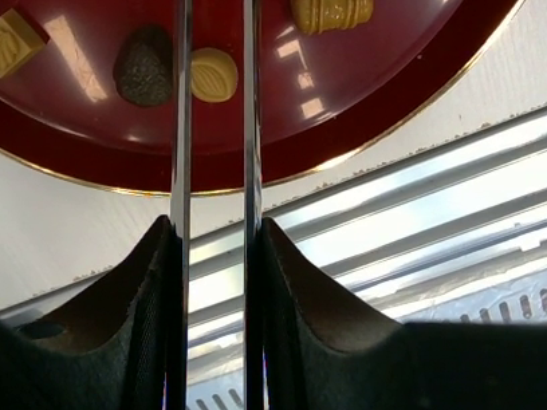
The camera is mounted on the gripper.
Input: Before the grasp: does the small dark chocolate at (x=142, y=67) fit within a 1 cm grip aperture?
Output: No.
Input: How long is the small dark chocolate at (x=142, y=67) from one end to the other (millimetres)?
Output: Probably 34 mm.
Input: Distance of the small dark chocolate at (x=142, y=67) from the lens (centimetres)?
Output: 22.1 cm from the camera.
